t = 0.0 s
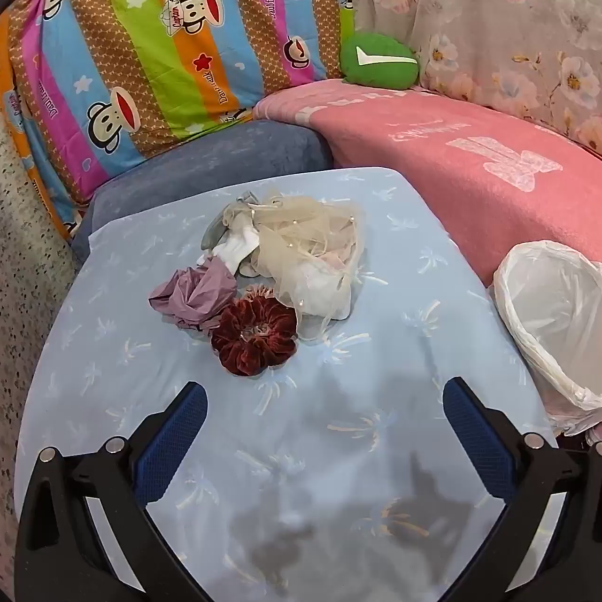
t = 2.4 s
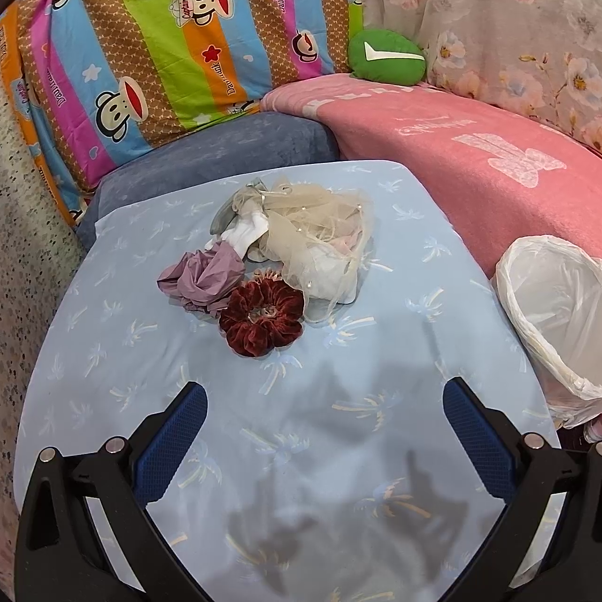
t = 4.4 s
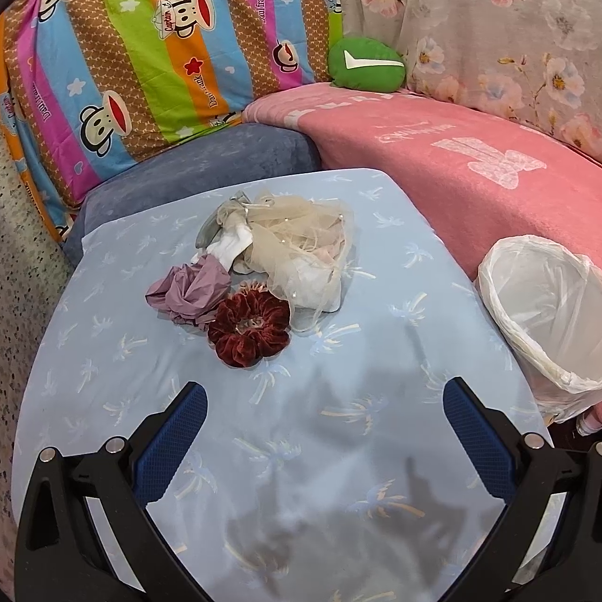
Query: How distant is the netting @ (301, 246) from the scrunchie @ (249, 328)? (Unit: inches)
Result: ~4.0 in
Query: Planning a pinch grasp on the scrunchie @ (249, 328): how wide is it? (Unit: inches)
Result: ~3.4 in
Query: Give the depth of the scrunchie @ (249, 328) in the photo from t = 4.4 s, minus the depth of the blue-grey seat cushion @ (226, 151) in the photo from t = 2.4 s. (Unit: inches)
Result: -15.5 in
